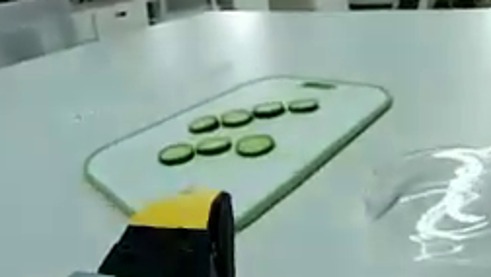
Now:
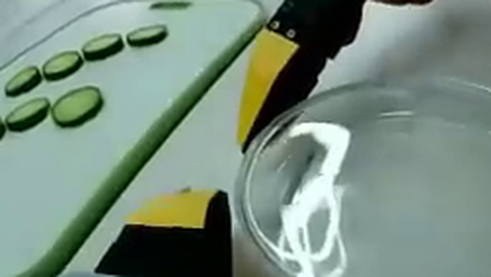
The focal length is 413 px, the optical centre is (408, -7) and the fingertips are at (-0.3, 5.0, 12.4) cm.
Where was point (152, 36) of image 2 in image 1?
[308, 106]
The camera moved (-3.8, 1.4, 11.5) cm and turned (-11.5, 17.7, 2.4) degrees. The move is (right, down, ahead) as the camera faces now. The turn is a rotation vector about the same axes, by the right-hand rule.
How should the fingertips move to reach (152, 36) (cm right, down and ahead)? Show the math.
Match in image 1: (308, 106)
Lens distortion: too large to triangulate
Depth by eye ≈ 23.9 cm
Right of the camera ≈ -17.2 cm
Down from the camera ≈ 2.9 cm
From the fingertips = (right, down, depth) − fingertips = (-17.2, 2.9, 23.9) − (-0.3, 5.0, 12.4) = (-16.9, -2.1, 11.5) cm
Is that point where the fingertips would close? no
